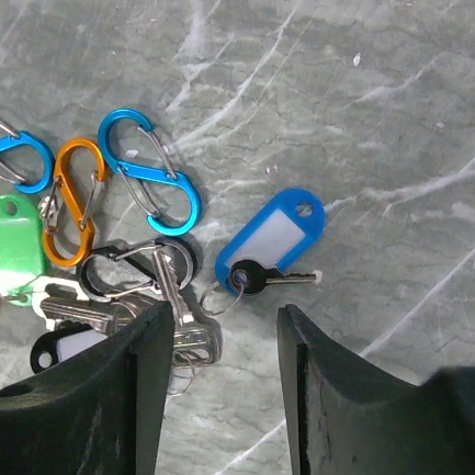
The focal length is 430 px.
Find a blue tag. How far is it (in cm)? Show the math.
Location: (289, 225)
Edges: (249, 221), (291, 264)
Size in the image = √((291 − 249)² + (264 − 221)²) = 60 px
Real size ≈ 2.2 cm
Distance from the camera = focal length × real size ÷ size in the image = 430 × 2.2 ÷ 60 = 15.8 cm
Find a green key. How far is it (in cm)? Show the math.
Location: (12, 219)
Edges: (9, 195), (24, 292)
Size in the image = √((24 − 9)² + (292 − 195)²) = 98 px
Real size ≈ 4.2 cm
Distance from the camera = focal length × real size ÷ size in the image = 430 × 4.2 ÷ 98 = 18.4 cm
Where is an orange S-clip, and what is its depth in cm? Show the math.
Location: (81, 214)
Edges: (58, 264), (88, 138)
Size in the image = √((88 − 58)² + (264 − 138)²) = 130 px
Real size ≈ 5.1 cm
Distance from the camera = focal length × real size ÷ size in the image = 430 × 5.1 ÷ 130 = 16.9 cm
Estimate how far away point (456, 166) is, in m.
0.143
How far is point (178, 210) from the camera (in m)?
0.166
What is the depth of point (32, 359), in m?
0.178
